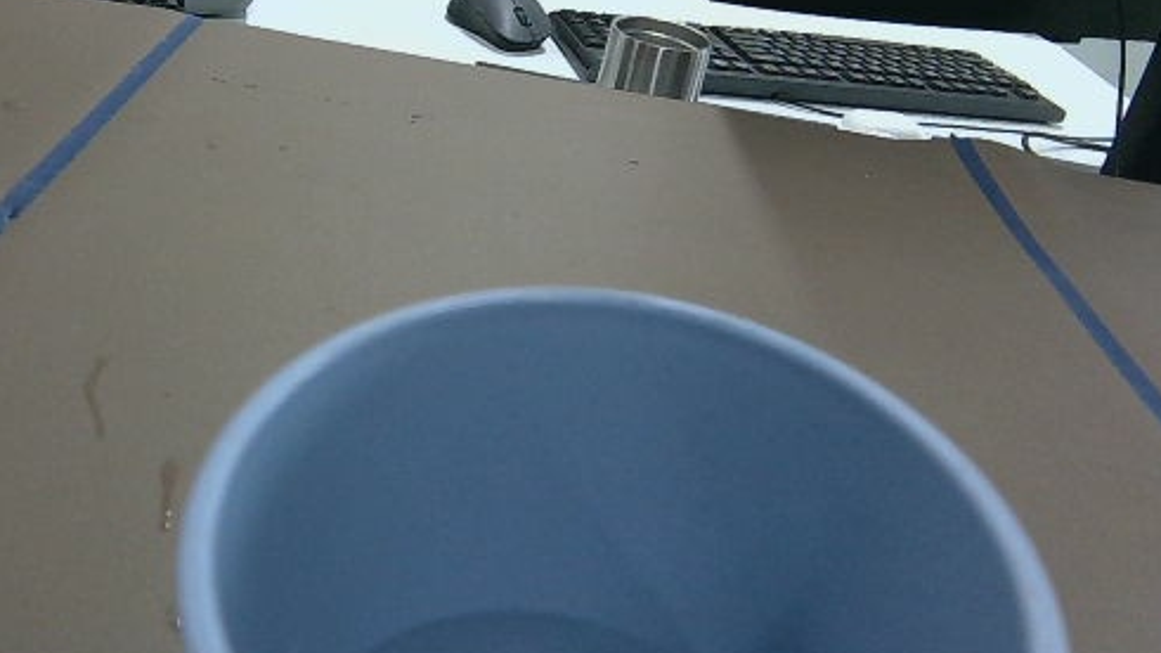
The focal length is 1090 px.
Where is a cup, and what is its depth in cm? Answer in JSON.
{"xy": [651, 55], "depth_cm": 59.3}
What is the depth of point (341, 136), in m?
0.464
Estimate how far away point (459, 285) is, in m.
0.373
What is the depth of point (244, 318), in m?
0.335
